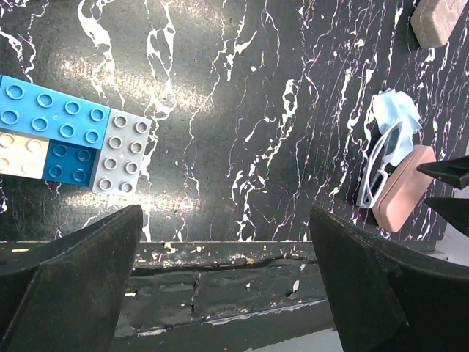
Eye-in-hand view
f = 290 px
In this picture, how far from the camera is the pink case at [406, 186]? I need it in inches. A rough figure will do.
around 19 in
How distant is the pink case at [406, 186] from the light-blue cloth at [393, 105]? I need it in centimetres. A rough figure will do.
around 14 cm
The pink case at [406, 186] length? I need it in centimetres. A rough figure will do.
around 17 cm
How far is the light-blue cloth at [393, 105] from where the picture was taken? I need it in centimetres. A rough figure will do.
around 44 cm
